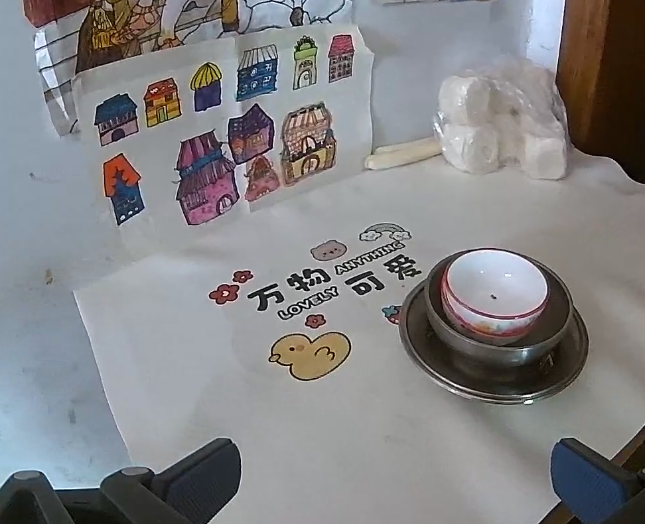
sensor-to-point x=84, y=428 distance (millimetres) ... 659
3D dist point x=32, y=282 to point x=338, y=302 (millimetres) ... 371
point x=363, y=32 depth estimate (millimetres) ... 615
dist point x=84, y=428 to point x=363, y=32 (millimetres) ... 687
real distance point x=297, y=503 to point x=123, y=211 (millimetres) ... 396
